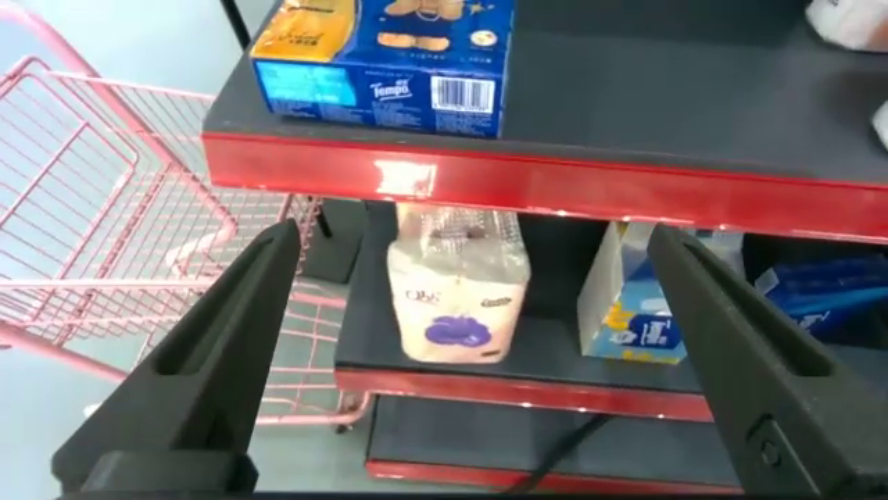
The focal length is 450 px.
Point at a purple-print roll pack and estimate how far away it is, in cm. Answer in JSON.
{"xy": [458, 259], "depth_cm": 52.2}
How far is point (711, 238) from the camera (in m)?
0.515
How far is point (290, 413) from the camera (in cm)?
113.5
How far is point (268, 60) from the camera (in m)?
0.282
